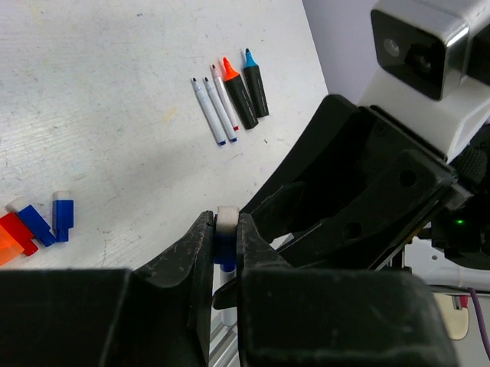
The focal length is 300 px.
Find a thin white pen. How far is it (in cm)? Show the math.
Pixel: (217, 129)
Opposite edges: (194, 78), (224, 144)
Span in the image = √((224 − 194)² + (144 − 78)²) = 72 px
Actual span ≈ 8.7 cm
Depth = focal length × actual span ÷ span in the image = 300 × 8.7 ÷ 72 = 36.2 cm
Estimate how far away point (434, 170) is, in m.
0.127
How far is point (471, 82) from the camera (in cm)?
13.1
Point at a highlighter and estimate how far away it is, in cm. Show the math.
Pixel: (233, 83)
Opposite edges: (223, 58), (252, 127)
Span in the image = √((252 − 223)² + (127 − 58)²) = 75 px
Actual span ≈ 9.8 cm
Depth = focal length × actual span ÷ span in the image = 300 × 9.8 ÷ 75 = 39.2 cm
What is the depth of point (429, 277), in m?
0.407
